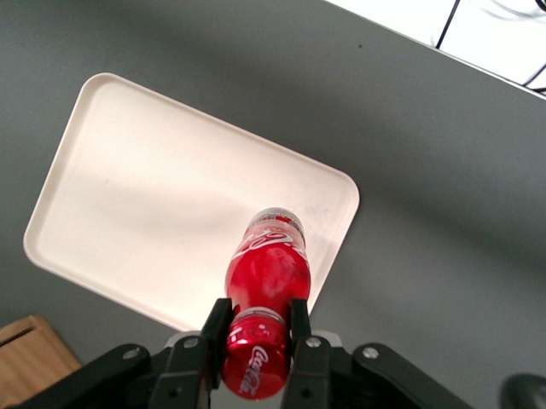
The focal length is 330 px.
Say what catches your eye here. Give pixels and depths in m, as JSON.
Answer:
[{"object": "coke bottle", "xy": [266, 267], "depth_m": 0.159}, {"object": "pale cream tray", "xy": [154, 205], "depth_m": 0.424}]

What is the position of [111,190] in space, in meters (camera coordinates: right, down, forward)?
(-0.215, -0.019, 0.425)

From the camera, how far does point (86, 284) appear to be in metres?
0.43

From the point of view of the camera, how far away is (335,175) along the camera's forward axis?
1.364 ft

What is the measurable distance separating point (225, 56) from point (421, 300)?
40.0 cm

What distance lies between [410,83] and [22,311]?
1.931 ft

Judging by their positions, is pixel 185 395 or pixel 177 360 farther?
pixel 177 360

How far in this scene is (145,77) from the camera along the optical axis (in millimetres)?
419

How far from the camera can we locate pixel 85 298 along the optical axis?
0.43 metres

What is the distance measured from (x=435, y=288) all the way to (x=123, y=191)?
42.1cm

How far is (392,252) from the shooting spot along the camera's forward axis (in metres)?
0.42

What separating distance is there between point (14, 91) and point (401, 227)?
530 millimetres

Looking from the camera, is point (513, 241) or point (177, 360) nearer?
point (177, 360)

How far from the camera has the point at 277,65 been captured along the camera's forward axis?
1.359 feet

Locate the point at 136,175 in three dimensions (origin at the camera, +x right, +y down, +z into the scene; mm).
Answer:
(-182, -38, 423)

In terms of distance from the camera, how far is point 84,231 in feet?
1.40

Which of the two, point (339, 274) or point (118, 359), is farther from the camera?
point (339, 274)

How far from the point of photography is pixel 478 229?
41.5 centimetres
